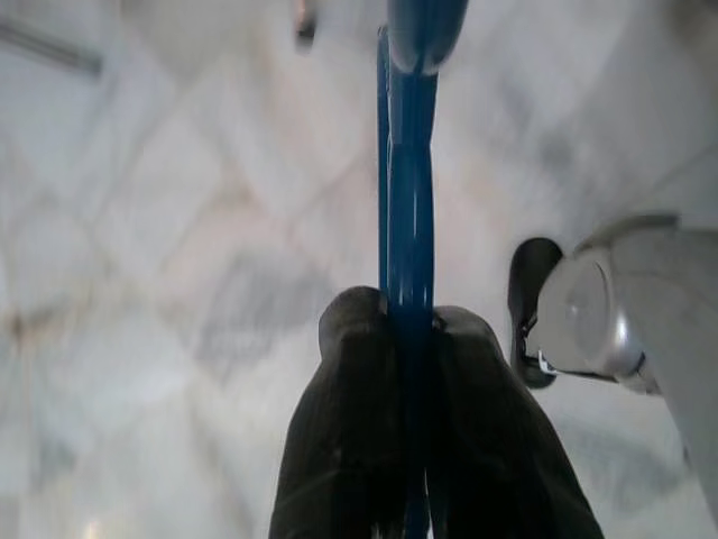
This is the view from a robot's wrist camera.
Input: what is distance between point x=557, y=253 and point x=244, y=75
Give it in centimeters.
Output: approx 51.5 centimeters
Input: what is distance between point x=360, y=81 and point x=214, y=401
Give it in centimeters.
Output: approx 53.2 centimeters
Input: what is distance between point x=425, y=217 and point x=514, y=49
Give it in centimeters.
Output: approx 61.4 centimeters
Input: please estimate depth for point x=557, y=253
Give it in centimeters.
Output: It's roughly 58.8 centimeters from the lens.
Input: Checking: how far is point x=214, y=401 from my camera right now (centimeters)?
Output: It's roughly 71.5 centimeters from the lens.
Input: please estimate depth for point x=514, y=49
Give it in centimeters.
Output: About 59.3 centimeters.
